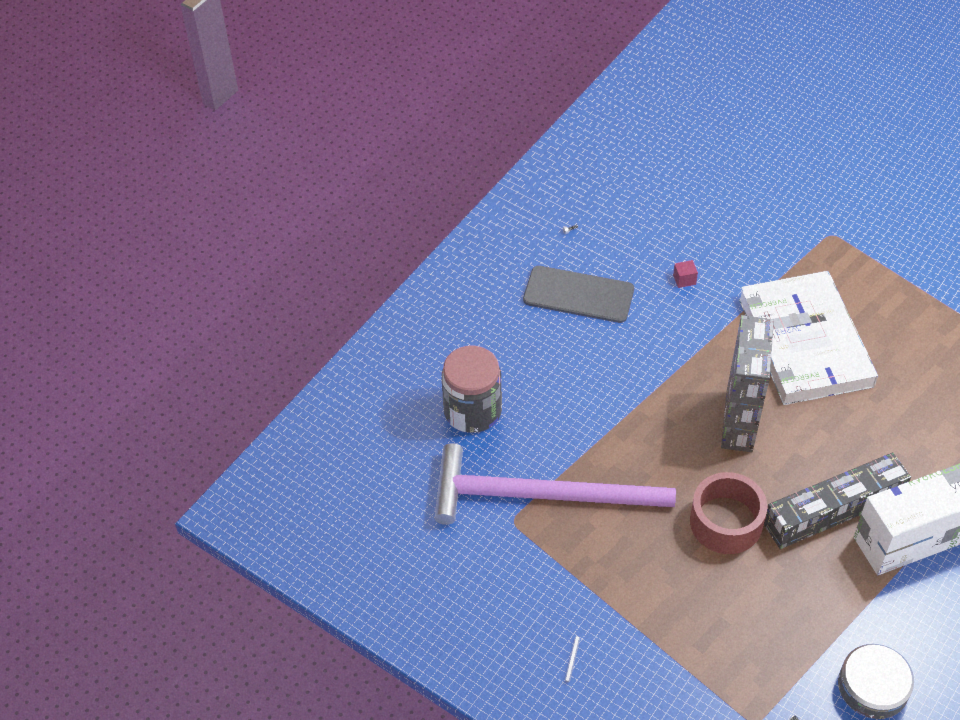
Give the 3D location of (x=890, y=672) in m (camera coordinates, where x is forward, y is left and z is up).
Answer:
(1.768, -0.489, -0.372)

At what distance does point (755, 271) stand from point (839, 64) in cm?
48.3

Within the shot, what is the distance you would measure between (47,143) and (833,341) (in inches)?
90.80

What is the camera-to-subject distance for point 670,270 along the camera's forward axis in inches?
86.44

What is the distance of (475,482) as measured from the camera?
1950 mm

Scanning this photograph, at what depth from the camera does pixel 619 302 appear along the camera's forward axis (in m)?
2.15

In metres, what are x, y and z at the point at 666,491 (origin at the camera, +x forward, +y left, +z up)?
(1.936, -0.243, -0.171)

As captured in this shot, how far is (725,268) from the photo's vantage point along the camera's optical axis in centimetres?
219.6

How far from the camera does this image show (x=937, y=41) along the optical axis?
2.48m

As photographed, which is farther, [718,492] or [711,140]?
[711,140]

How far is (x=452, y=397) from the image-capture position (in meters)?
1.97

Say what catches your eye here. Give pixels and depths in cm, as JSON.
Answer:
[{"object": "book", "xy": [810, 338], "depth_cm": 207.9}, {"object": "hammer", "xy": [534, 489], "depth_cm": 194.4}]

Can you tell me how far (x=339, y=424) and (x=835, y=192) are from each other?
85.1cm

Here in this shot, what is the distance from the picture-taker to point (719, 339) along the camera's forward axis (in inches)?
83.29

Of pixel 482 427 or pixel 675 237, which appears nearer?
pixel 482 427

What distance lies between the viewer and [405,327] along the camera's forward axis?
7.025 ft

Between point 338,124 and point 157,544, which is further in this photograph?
point 338,124

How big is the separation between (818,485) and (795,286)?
35.2 cm
